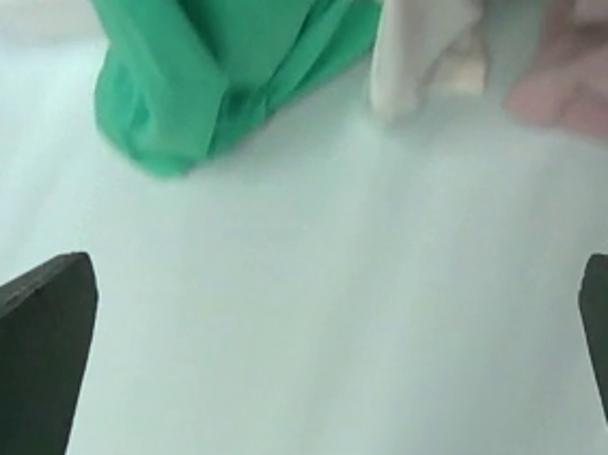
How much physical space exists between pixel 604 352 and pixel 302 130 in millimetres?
468

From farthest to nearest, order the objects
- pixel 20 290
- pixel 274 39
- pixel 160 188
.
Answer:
pixel 160 188
pixel 274 39
pixel 20 290

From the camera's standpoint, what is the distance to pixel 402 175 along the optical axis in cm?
55.5

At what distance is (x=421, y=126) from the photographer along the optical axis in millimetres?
564

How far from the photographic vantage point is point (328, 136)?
0.587 metres

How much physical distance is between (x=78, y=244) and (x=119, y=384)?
0.379ft

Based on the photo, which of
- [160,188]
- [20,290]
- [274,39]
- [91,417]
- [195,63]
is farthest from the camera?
[160,188]

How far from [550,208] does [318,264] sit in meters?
0.152

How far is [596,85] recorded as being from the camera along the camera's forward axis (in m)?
0.479

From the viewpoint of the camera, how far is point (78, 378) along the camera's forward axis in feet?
0.467

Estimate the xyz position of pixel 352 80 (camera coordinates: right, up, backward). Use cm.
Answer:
(3.5, 10.5, -59.7)

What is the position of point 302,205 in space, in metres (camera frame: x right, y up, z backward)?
(0.000, 0.015, -0.573)

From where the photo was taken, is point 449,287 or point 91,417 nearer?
point 449,287

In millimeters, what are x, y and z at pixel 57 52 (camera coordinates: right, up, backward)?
(-207, 148, -712)

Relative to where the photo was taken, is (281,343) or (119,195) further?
(119,195)

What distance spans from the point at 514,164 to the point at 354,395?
17.5 cm

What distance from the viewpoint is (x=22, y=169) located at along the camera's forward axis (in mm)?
673

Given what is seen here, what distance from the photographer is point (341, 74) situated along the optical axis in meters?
0.601

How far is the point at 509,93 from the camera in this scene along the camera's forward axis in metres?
0.533

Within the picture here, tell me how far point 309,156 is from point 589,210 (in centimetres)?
19.2

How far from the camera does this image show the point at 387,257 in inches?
21.11

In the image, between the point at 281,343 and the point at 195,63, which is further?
the point at 281,343

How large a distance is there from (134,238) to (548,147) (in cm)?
29.3
